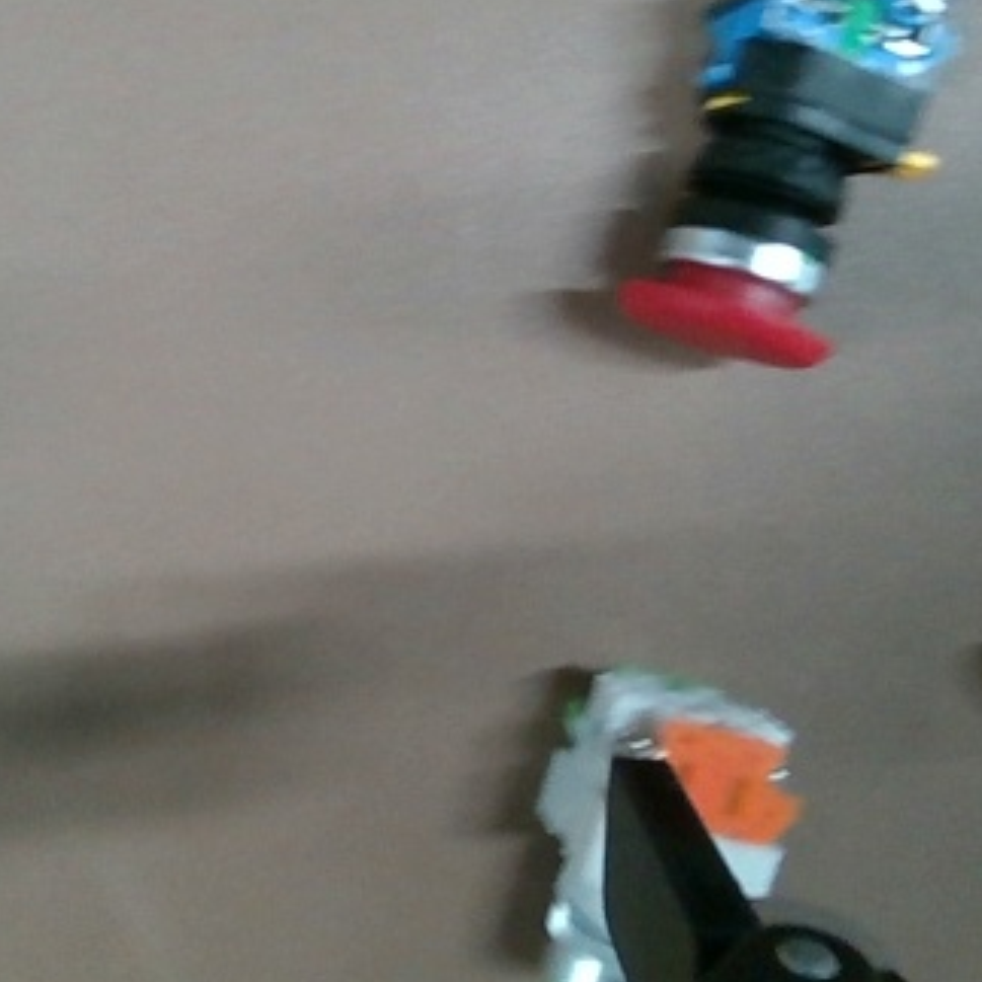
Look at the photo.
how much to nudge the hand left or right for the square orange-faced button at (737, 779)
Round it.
Best guess: 8 cm right.
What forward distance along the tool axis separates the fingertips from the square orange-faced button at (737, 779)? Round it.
Approximately 5 cm.
